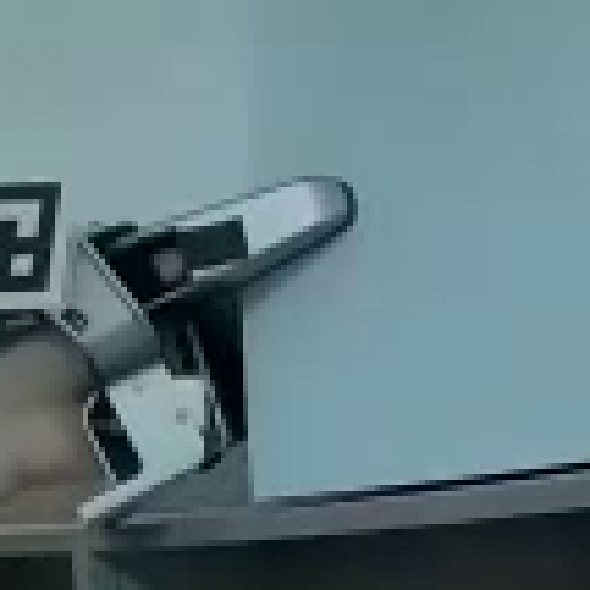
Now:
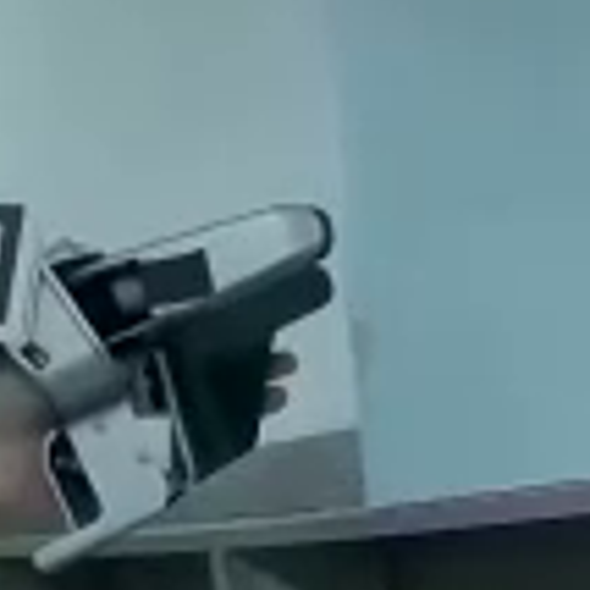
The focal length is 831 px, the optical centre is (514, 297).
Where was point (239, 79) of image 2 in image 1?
[120, 44]
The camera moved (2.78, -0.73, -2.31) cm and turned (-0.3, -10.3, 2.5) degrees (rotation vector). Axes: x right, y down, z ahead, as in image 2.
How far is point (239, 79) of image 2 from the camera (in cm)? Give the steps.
In image 1: (120, 44)
Lens distortion: too large to triangulate
Depth ≈ 67.8 cm
